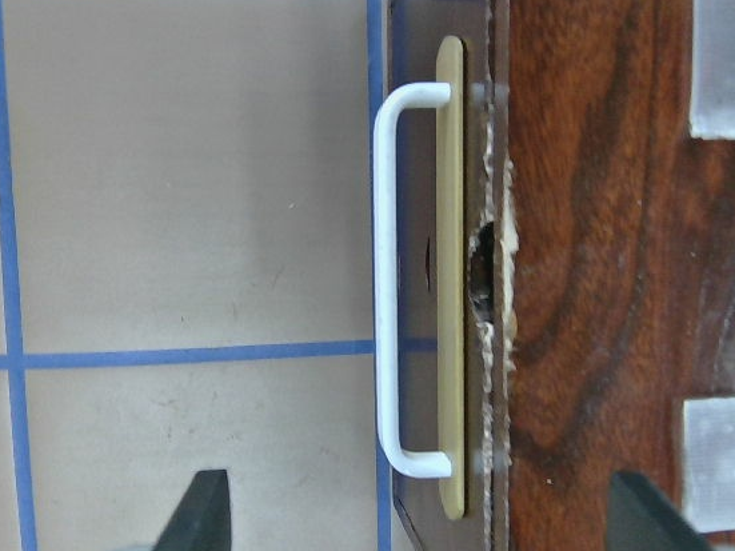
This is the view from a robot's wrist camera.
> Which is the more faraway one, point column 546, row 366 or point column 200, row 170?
point column 200, row 170
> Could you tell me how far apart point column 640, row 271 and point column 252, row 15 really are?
30.2 centimeters
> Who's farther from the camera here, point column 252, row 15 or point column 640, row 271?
point column 252, row 15
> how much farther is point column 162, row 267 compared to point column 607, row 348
18.1 centimeters
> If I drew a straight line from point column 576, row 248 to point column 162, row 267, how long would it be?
28.3 centimeters
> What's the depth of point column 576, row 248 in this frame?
22.9 centimeters
